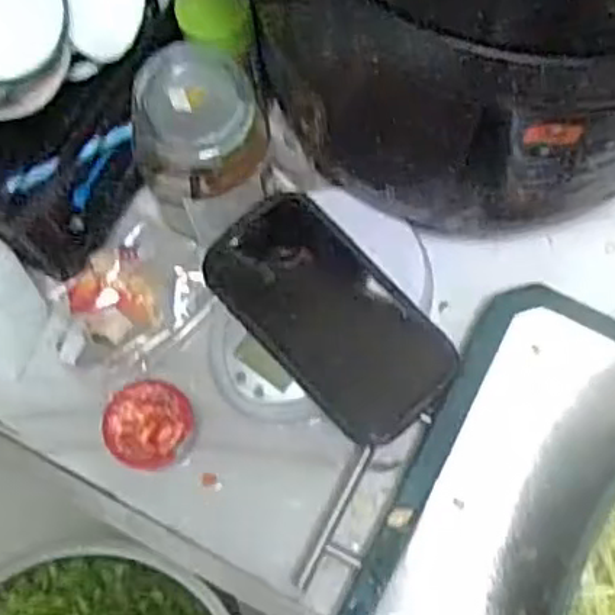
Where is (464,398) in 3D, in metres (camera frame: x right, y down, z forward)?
(0.095, 0.055, 0.509)

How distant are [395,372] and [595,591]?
0.161m

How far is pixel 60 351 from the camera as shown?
0.543 m

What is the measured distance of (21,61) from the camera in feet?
1.751

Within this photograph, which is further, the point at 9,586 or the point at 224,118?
the point at 9,586

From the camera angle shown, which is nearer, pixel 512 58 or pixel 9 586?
pixel 512 58

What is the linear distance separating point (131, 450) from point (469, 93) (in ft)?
0.914

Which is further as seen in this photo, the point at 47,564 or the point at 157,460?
the point at 47,564

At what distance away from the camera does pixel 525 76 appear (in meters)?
0.347

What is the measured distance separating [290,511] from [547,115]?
332 mm

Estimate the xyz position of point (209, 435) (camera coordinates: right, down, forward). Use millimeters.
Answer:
(-67, 88, 579)

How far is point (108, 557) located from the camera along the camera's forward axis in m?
0.721

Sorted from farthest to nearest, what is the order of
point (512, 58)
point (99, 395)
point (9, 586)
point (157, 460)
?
point (9, 586) > point (99, 395) > point (157, 460) > point (512, 58)

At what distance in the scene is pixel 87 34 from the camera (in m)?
0.514

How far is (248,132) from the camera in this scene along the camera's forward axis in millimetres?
473

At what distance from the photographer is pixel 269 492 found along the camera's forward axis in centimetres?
58.5

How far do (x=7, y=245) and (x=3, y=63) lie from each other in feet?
0.386

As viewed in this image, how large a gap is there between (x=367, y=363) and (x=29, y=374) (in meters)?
0.215

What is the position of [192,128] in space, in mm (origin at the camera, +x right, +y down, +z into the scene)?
(-61, -95, 454)

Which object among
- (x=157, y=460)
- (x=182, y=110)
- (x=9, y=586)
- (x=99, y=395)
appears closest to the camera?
(x=182, y=110)

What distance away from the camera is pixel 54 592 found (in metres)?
0.701

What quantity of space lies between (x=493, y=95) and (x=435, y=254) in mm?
197

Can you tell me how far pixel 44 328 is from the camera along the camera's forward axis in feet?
1.763
